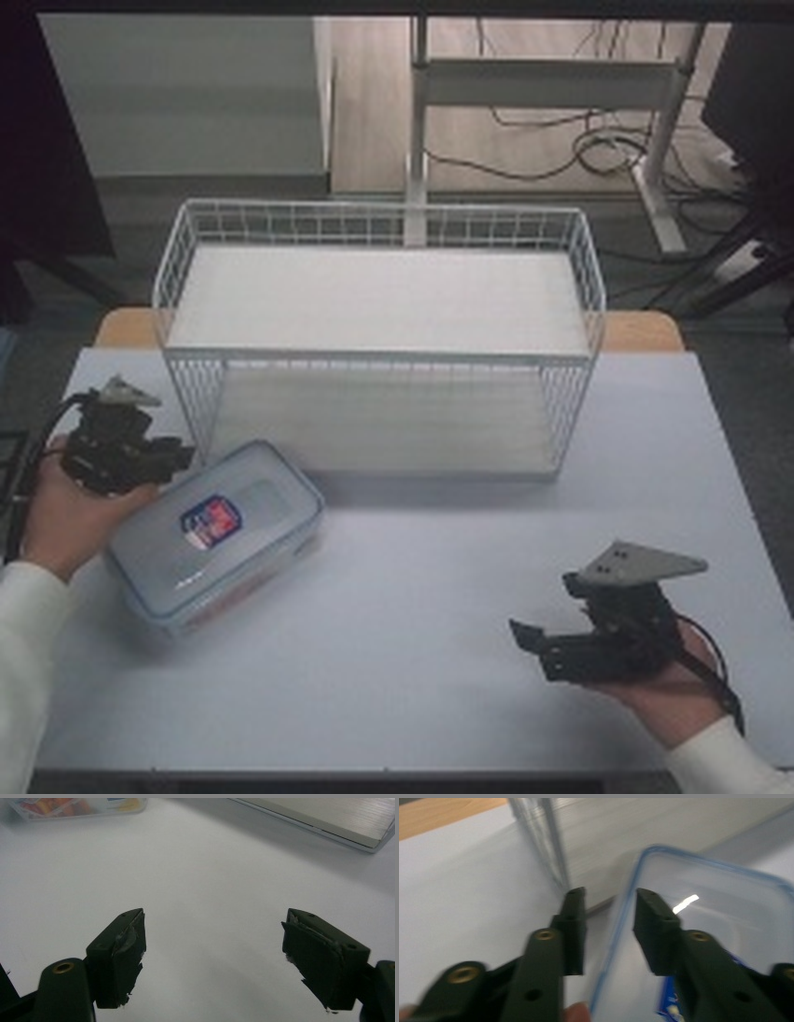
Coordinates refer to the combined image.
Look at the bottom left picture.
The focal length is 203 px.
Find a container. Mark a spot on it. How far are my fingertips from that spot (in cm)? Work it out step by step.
Where the fingertips would meet: pixel (213, 921), depth ≈ 11.2 cm
Container: pixel (79, 808), depth ≈ 26.9 cm
Forward = object depth - fingertip depth = 26.9 - 11.2 = 15.7 cm
Right of the fingertips ≈ -16.6 cm
Down from the fingertips ≈ -14.2 cm
Straight-line distance = sqrt(forward^2 + right^2 + down^2) = sqrt(15.7^2 + (-16.6)^2 + (-14.2)^2) = 26.9 cm
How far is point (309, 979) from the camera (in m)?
0.082
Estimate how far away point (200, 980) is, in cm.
15.9
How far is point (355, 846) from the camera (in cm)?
20.4
